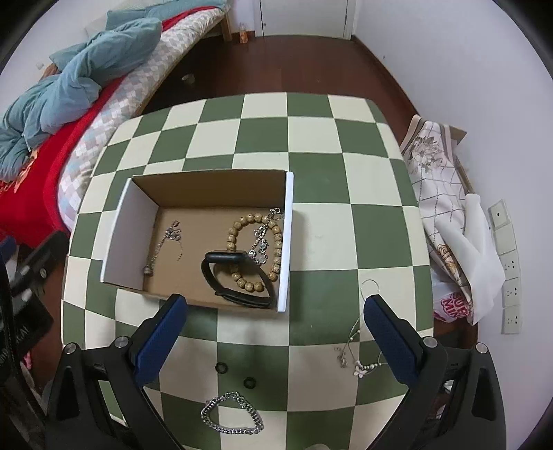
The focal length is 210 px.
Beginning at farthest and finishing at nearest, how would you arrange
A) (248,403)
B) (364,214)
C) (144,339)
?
1. (364,214)
2. (248,403)
3. (144,339)

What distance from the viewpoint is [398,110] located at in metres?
0.956

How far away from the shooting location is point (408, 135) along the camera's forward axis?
1.802 ft

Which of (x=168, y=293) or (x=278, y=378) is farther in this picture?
(x=168, y=293)

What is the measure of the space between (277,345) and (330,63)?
170.9 centimetres

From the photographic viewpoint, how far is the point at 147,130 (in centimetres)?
32.3

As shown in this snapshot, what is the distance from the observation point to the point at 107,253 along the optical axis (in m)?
0.164

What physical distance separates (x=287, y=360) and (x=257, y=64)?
163.3cm

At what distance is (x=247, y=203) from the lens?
0.787 ft

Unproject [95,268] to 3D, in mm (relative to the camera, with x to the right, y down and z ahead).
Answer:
(-273, 50, 235)

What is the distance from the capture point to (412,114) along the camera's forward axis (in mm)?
883

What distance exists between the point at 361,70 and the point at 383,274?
1622 mm

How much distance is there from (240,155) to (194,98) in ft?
3.671

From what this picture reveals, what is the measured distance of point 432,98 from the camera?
674mm

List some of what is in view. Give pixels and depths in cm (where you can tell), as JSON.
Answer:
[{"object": "open cardboard box", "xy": [286, 231], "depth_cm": 16.5}, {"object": "wooden bead bracelet", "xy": [235, 232]}, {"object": "plastic bag", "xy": [453, 304]}, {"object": "green-and-cream checkered table", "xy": [311, 138], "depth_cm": 28.8}, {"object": "silver charm chain", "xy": [260, 239]}, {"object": "silver link chain", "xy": [231, 415]}]

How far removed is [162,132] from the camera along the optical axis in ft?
1.032

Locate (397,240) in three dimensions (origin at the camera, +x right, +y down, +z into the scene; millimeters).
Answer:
(151, 7, 232)

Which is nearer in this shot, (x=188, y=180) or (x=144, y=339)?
(x=144, y=339)
